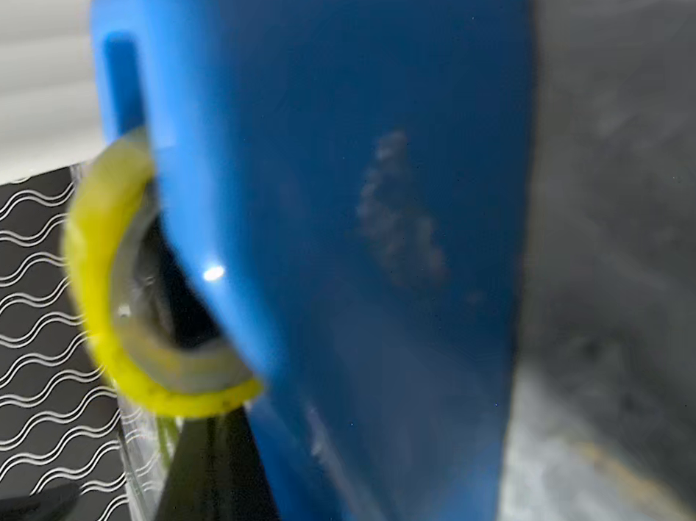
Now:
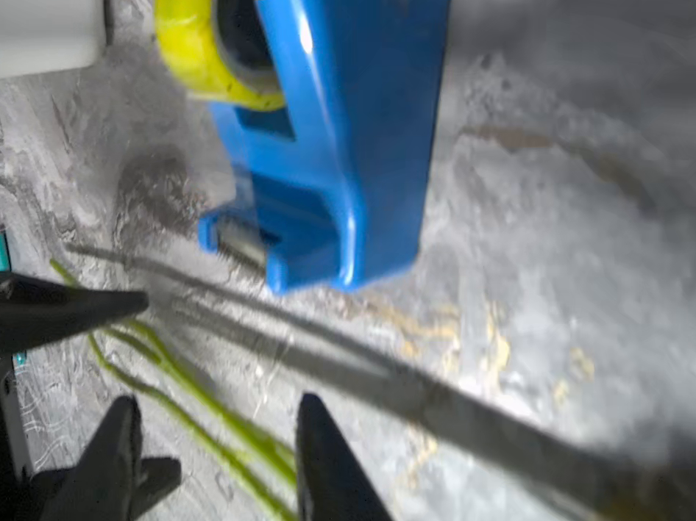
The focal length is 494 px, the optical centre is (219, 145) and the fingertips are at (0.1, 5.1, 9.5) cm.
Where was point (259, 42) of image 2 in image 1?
[204, 316]
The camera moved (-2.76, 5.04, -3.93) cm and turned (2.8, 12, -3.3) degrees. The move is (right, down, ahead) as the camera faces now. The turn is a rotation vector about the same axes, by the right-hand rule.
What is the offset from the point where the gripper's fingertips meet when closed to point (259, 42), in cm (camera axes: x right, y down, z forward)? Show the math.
In image 1: (204, 316)
Lens distortion: small
Corrected for the turn = (204, 316) rotated by (-2.8, -12, 3.3) degrees = (86, 345)
Parallax in y = 345 - 42 = 303 px
Pixels from centre = 345 - 145 = 200 px
Depth = (focal length * move down - pixels from centre * move ahead) / parallax = (494 * 5.04 - 200 * (-3.93)) / 303 = (2489.76 - (-786)) / 303 = 3275.76 / 303 = 10.8 cm
Right of the camera: about 0.9 cm
Down from the camera: about -2.1 cm
Offset = (right, down, depth) - fingertips = (0.9, -2.1, 10.8) - (0.1, 5.1, 9.5) = (0.8, -7.2, 1.3) cm
Between the fingers? no
